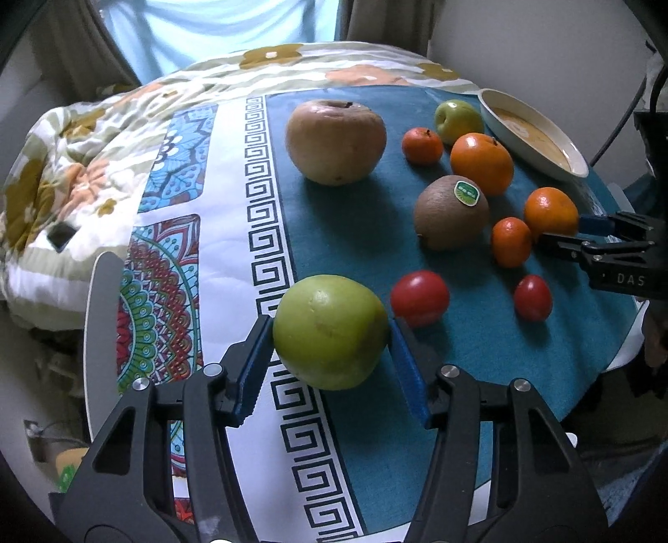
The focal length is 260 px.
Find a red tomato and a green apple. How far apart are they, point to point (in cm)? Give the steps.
Red tomato: pixel (420, 298), depth ≈ 12.6 cm
Green apple: pixel (330, 330), depth ≈ 9.4 cm
Difference in the image plane ≈ 4.7 cm
Depth difference = 12.6 − 9.4 = 3.2 cm
Straight-line distance = √(difference in the image plane² + depth difference²) = √(4.7² + 3.2²) = 5.7 cm
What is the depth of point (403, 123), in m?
0.25
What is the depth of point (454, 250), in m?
0.17
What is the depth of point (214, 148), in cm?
21.6
